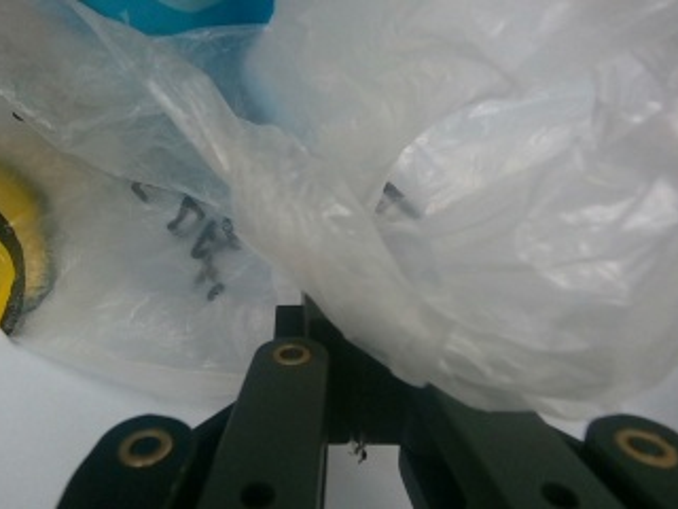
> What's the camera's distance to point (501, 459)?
It's roughly 5.4 centimeters from the lens.
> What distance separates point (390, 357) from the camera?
Roughly 7.9 centimeters from the viewpoint.
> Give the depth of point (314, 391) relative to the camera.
Somewhere near 6.6 centimeters.
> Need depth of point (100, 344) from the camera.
I'd estimate 13.0 centimeters.
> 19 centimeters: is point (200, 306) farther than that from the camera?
no
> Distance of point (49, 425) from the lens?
12.1 centimeters, roughly.
